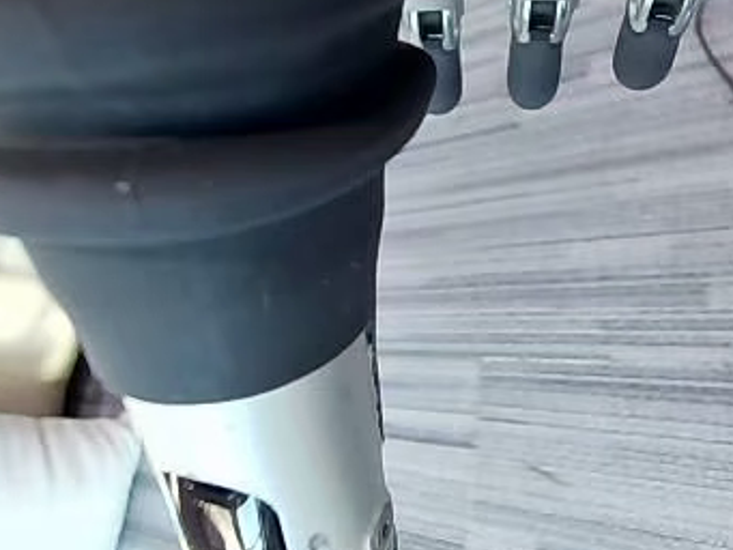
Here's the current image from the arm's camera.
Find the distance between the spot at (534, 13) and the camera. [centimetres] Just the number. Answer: 15.2
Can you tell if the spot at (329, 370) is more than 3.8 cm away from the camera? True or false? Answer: true
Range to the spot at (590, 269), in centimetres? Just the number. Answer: 70.9
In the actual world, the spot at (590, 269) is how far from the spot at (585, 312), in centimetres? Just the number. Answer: 4.9
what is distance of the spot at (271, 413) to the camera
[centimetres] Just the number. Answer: 6.7
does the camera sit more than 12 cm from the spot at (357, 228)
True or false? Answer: false
